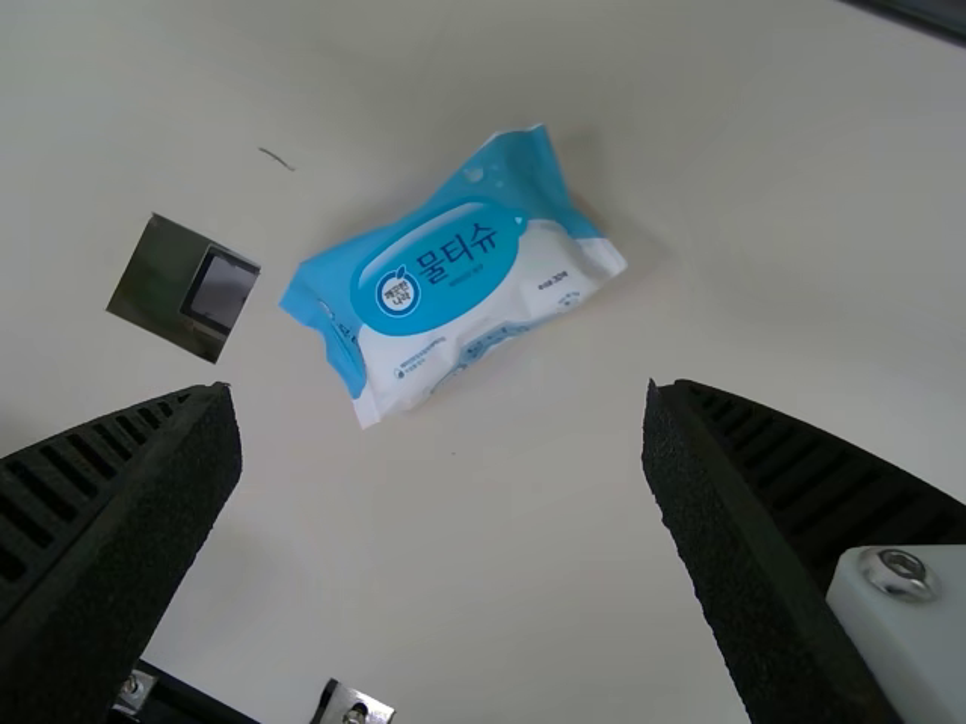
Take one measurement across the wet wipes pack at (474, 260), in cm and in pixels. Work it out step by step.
Physical size ≈ 14.1 cm
Edges: (327, 359), (568, 198)
Apparent size = √((568 - 327)² + (359 - 198)²) = 290 px
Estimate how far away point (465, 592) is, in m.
0.310
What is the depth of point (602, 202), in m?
0.312
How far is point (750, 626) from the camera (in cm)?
7.2
